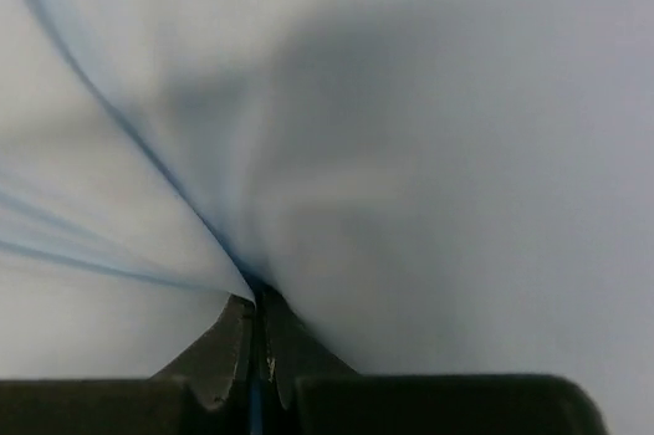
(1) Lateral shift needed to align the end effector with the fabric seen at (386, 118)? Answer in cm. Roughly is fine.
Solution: 3 cm right
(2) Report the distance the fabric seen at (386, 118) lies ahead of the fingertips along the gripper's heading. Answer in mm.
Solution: 21 mm
